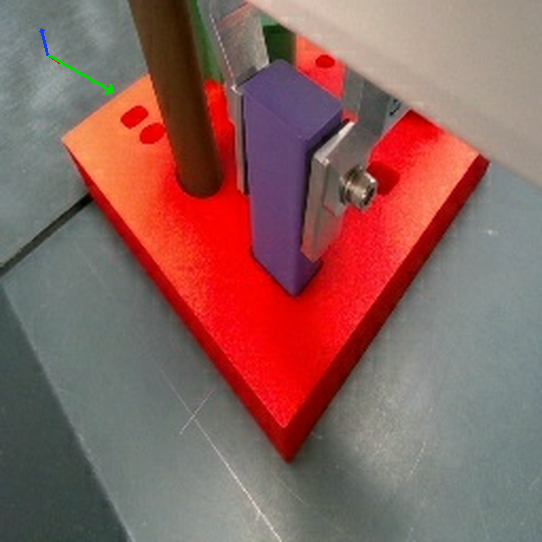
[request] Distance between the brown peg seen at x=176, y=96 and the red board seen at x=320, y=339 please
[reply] 11.5 cm
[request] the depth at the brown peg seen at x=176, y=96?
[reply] 16.5 cm
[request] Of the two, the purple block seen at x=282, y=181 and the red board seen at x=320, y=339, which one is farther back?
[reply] the red board
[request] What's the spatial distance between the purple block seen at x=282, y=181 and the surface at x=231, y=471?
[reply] 12.3 cm
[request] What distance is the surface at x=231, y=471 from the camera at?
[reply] 18.0 cm
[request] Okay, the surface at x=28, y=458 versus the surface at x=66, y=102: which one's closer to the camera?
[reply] the surface at x=28, y=458
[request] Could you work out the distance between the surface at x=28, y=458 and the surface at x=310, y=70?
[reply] 25.8 cm
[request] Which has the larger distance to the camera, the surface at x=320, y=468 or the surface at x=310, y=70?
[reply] the surface at x=310, y=70
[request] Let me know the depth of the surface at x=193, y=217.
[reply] 19.9 cm
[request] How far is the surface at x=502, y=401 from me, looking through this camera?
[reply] 18.4 cm
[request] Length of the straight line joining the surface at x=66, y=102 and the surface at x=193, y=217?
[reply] 16.6 cm
